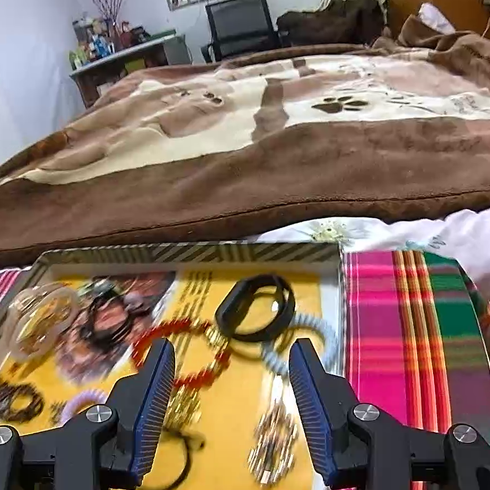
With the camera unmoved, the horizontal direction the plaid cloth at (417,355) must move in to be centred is left.
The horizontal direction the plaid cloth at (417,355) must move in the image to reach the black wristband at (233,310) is left.
